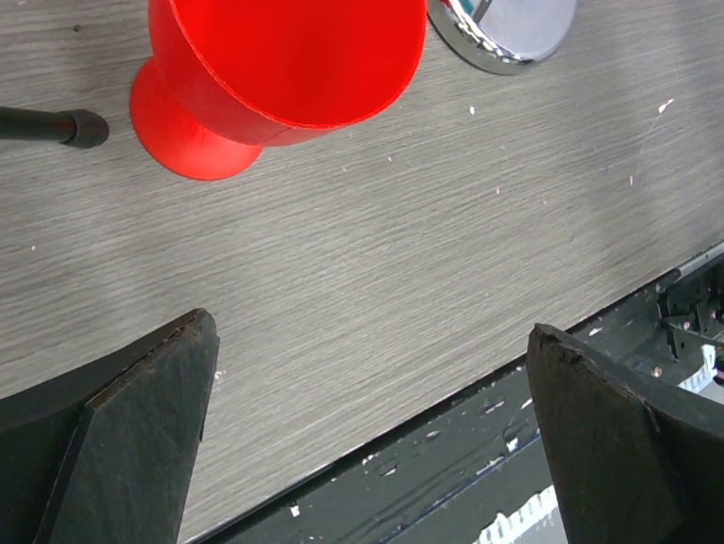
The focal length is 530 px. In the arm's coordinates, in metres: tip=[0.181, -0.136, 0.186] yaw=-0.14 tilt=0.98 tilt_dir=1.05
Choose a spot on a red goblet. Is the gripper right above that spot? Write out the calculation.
Red goblet: pixel (282, 53)
Going straight down, the gripper lands at: (226, 298)
Error right in the image ≈ 0.001 m
Error up in the image ≈ 0.108 m
Image right, in the arm's axes = (cos(yaw), sin(yaw)) = (cos(-0.14), sin(-0.14)) = (0.990, -0.140)
Image up, in the arm's axes = (-sin(yaw), cos(yaw)) = (0.140, 0.990)
Move = error right * image right + error up * image up = 0.001 * (0.990, -0.140) + 0.108 * (0.140, 0.990) = (0.016, 0.107) m
New position = tip + move = (0.181, -0.136) + (0.016, 0.107) = (0.197, -0.029) m
Length of the move = sqrt(0.016^2 + 0.107^2) = 0.108 m
Lined up (within 0.02 m)? 0.108 >= 0.02, so no
